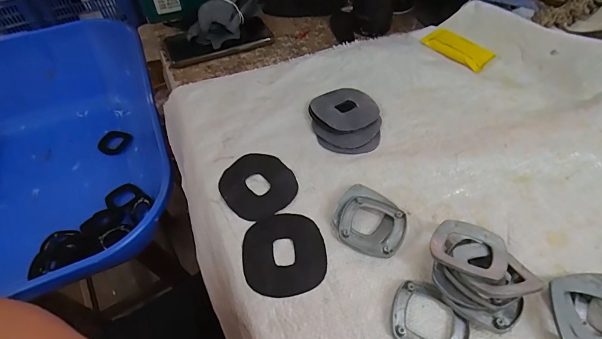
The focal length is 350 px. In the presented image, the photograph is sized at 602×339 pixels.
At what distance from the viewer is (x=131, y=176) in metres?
0.700

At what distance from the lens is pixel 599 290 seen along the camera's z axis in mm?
291

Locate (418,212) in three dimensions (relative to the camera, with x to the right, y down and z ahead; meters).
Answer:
(0.122, 0.045, 0.358)

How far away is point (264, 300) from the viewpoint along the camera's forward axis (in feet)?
0.997

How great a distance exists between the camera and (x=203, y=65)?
52.2 cm

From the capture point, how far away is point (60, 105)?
81.4cm

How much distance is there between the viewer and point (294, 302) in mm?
303

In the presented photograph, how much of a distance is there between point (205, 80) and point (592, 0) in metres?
0.618

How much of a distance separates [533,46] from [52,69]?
3.099 ft

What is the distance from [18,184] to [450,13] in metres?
0.892

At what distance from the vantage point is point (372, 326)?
11.36 inches

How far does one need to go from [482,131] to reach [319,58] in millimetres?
250

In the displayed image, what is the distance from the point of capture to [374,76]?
1.621 ft

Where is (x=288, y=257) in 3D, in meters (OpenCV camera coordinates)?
(-0.012, 0.083, 0.327)

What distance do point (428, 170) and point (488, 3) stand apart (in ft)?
1.096

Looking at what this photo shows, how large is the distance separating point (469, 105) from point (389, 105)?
0.104 m

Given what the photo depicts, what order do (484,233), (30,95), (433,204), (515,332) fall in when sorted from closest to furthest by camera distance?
(515,332) < (484,233) < (433,204) < (30,95)

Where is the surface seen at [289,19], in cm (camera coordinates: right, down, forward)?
(-2.0, -26.8, 61.9)

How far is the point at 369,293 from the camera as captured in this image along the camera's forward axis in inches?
12.07

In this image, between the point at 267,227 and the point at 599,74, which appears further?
the point at 599,74

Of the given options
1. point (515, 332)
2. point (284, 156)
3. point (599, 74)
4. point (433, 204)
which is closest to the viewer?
point (515, 332)

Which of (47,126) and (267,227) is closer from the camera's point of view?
(267,227)
